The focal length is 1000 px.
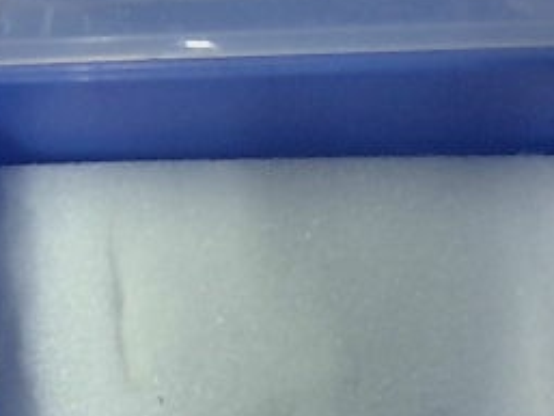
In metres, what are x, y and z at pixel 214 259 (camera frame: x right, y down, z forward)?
(-0.018, 0.015, 0.280)

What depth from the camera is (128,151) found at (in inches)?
10.97

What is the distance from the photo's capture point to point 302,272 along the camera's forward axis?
0.918ft

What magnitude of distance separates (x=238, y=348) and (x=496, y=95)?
9.8cm

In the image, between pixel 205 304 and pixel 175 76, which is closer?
pixel 175 76

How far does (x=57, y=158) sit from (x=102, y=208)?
0.020m

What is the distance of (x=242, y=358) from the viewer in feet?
0.919

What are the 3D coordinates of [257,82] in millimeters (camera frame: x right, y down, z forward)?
(-5, -30, 246)

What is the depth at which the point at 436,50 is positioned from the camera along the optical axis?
0.241 m

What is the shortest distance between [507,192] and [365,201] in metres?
0.039

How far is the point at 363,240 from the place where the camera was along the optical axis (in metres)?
0.279

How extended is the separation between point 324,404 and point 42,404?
81mm

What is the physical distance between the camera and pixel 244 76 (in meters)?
0.244

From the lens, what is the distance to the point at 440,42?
0.241 m

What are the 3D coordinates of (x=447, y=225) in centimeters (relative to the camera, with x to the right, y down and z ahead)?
(4.7, 0.5, 27.9)

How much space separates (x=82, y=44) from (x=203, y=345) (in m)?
0.091

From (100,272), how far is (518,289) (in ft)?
0.383

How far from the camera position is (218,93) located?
25.1 centimetres

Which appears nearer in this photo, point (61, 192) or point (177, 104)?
point (177, 104)

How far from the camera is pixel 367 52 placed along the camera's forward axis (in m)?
0.242
